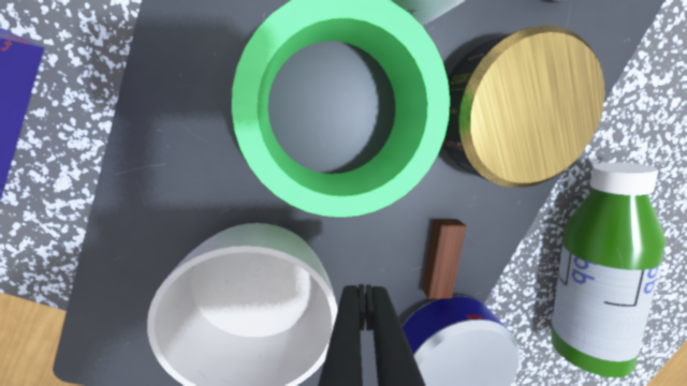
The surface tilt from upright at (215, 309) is 90°.
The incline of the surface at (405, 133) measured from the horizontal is 90°.
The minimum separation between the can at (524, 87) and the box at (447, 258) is 1.3 inches.
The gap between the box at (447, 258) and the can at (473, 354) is 0.2 inches.
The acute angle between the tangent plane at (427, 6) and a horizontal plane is 90°.
